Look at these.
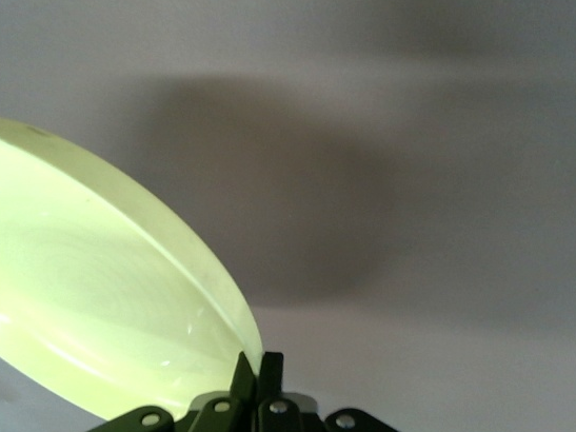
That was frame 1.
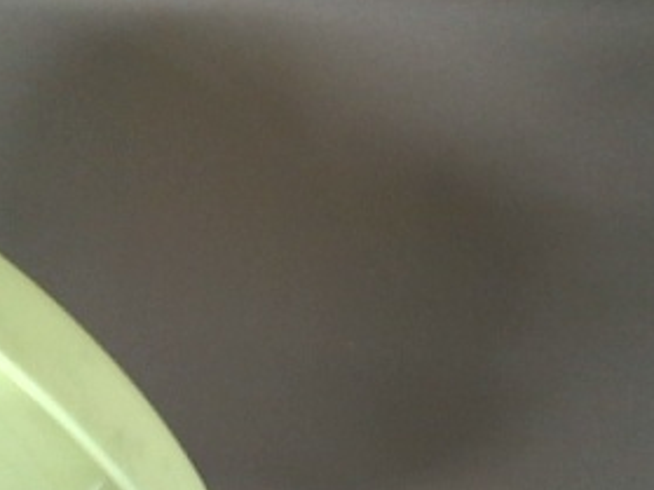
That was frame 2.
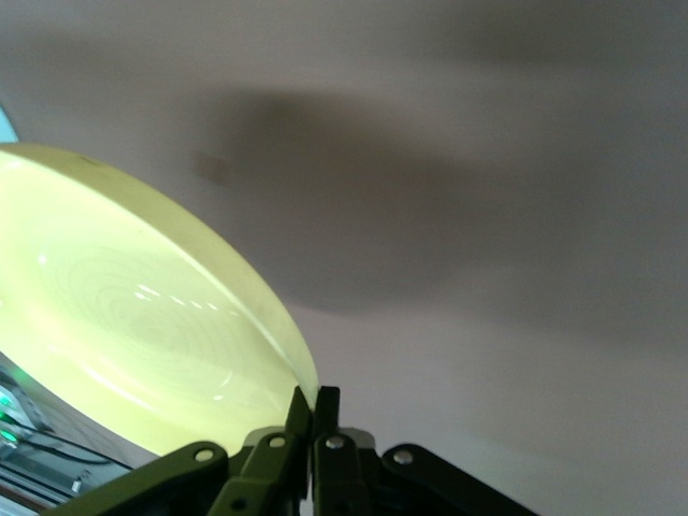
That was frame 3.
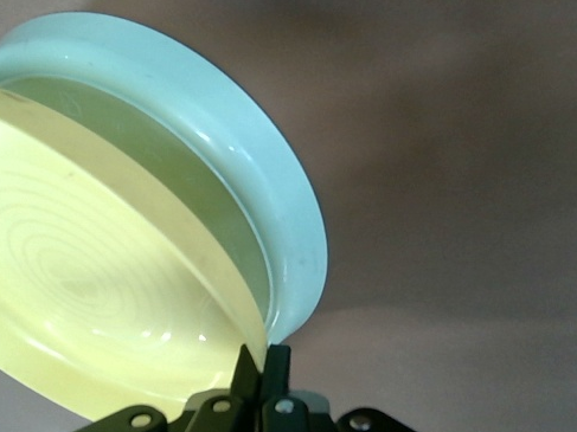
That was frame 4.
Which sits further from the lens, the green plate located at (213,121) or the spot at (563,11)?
The green plate located at (213,121)
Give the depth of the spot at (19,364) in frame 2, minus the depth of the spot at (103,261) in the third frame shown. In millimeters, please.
-48 millimeters
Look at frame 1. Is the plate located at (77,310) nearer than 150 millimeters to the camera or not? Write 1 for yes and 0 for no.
0
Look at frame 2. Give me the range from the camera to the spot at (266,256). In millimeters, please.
295 millimeters
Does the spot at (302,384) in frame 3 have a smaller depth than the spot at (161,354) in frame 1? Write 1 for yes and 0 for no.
1
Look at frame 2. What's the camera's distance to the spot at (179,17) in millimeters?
267 millimeters
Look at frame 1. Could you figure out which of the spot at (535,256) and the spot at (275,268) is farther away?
The spot at (275,268)
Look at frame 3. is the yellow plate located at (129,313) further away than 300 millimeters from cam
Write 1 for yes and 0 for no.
0
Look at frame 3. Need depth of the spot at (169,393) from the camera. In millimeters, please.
204 millimeters
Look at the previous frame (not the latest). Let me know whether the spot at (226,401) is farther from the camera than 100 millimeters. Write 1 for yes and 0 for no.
1
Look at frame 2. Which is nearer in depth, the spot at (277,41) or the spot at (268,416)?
The spot at (277,41)
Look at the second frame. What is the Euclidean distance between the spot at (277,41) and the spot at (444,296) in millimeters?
93 millimeters
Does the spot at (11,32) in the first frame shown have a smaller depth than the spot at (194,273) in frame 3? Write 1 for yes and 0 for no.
0
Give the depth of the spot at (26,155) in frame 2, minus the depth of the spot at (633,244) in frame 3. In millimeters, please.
52 millimeters
